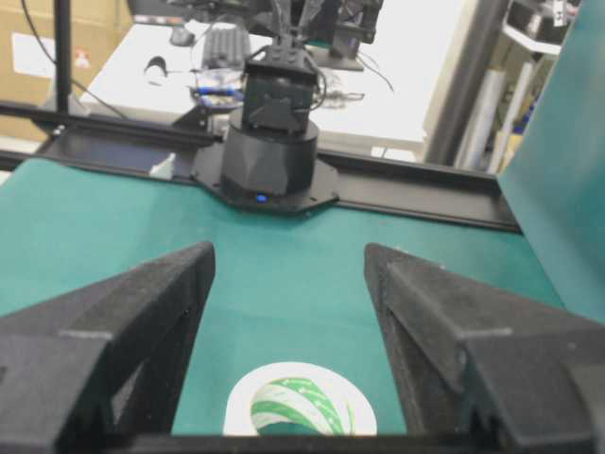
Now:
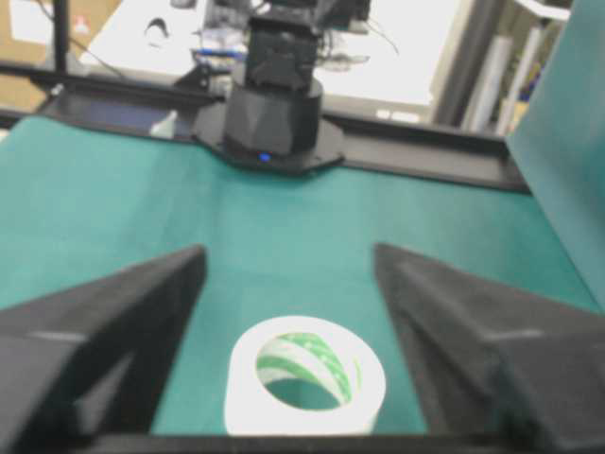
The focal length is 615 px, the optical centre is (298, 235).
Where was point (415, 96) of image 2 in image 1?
[408, 134]
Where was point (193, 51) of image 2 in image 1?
[192, 89]
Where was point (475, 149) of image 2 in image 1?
[468, 188]
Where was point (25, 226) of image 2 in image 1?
[27, 269]
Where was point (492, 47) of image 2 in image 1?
[485, 82]
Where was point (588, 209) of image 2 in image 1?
[577, 249]
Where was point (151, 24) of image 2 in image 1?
[151, 62]
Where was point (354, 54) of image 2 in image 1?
[349, 92]
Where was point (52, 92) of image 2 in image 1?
[53, 132]
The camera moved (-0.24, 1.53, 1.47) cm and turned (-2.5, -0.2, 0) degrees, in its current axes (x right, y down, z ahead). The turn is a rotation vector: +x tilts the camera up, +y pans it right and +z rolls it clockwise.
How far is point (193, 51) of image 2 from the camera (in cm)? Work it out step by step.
Match in image 1: (192, 89)
Lens distortion: small
Without the rotation = (192, 89) rotated by (2.5, 0.2, 0) degrees = (193, 60)
Shift in y = 60 - 51 = 9 px, too small to triangulate
Depth by eye: about 121.3 cm
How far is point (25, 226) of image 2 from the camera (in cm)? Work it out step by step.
Match in image 1: (27, 269)
Lens distortion: small
Without the rotation = (27, 269) rotated by (2.5, 0.2, 0) degrees = (30, 242)
Shift in y = 242 - 226 = 16 px
Pixels from centre = 242 - 235 = 7 px
Depth = (focal length * move down - pixels from centre * move ahead) / shift = (615 * 1.53 - 7 * 1.47) / 16 = (940.95 - 10.29) / 16 = 930.66 / 16 = 58.2 cm
